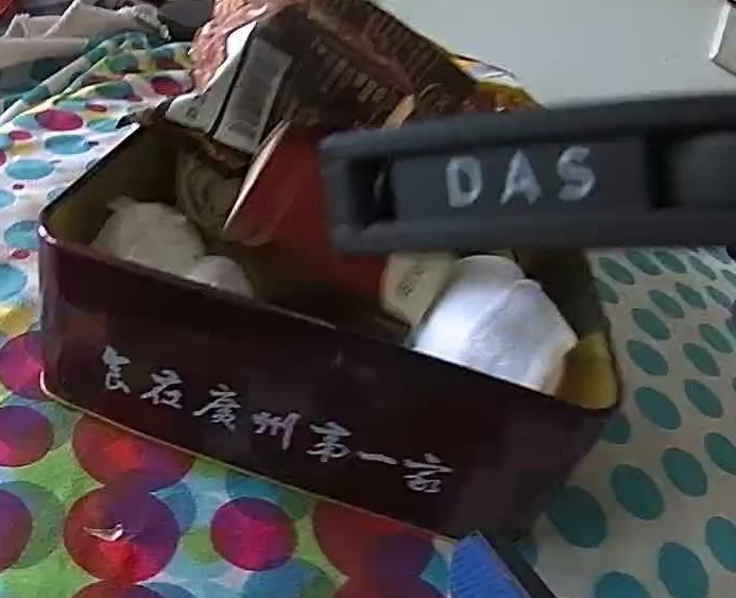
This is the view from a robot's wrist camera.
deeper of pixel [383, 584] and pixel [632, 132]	pixel [383, 584]
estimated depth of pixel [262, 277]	19 centimeters
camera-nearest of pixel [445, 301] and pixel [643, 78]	pixel [445, 301]
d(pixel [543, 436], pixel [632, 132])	9 centimeters
